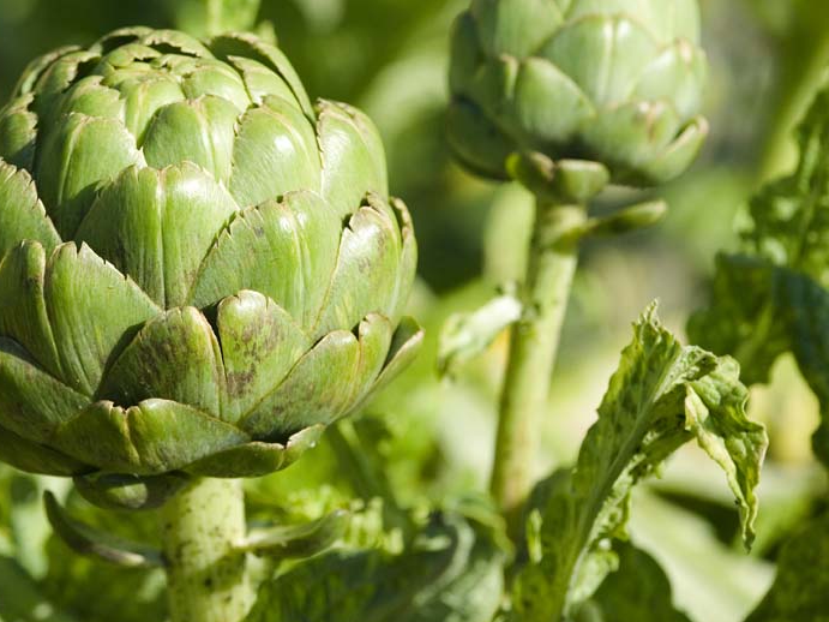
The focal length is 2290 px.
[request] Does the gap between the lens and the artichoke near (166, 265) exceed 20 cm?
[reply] yes
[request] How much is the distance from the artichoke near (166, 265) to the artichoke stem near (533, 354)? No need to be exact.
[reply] approx. 15 cm
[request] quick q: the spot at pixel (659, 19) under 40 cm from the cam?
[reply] no
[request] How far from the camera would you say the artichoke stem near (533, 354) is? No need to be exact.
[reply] approx. 62 cm
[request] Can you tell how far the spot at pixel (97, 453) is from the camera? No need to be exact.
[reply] approx. 51 cm
